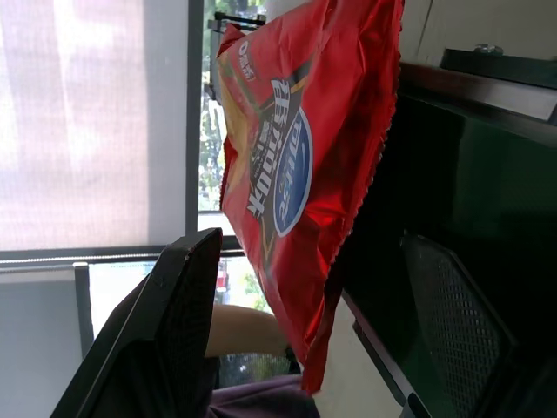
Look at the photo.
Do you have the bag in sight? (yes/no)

Yes

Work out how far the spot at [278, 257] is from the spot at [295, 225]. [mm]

15 millimeters

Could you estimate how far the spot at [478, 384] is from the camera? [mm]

64 millimeters

